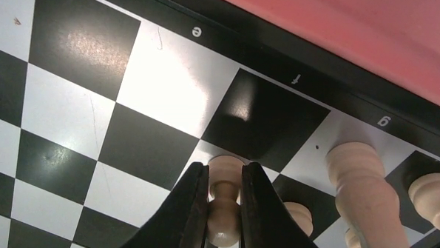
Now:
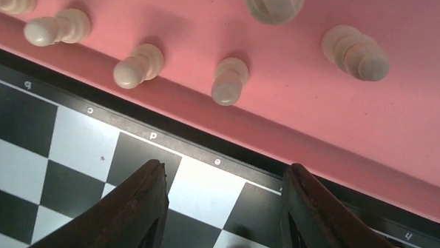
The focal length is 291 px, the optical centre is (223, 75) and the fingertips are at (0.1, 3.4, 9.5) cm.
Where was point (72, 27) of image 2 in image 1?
out of view
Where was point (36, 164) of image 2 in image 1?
out of view
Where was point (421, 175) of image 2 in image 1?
out of view
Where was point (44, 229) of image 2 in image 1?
out of view
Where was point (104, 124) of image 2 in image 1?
out of view
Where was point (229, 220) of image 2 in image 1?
[216, 117]
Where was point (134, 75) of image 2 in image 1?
out of view
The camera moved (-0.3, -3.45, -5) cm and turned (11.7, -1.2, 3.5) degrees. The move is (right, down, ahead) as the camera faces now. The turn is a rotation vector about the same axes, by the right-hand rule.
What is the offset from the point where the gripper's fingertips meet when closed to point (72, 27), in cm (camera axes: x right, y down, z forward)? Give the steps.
Match in image 1: out of view, so can't triangulate
Depth by eye ≈ 12.6 cm
Right of the camera = (x - centre x) · depth / focal length = (72 - 223) · 12.6 / 291 = -6.5 cm
Down from the camera = (y - centre y) · depth / focal length = (27 - 75) · 12.6 / 291 = -2.1 cm
From the fingertips = (right, down, depth) - fingertips = (-6.5, -2.1, 12.6) - (0.1, 3.4, 9.5) = (-6.6, -5.5, 3.1) cm
Between the fingers? no
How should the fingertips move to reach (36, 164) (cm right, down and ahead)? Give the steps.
Match in image 1: out of view, so can't triangulate
Depth by eye ≈ 14.7 cm
Right of the camera ≈ -9.6 cm
Down from the camera ≈ 4.6 cm
From the fingertips = (right, down, depth) - fingertips = (-9.6, 4.6, 14.7) - (0.1, 3.4, 9.5) = (-9.7, 1.2, 5.2) cm
Between the fingers? no
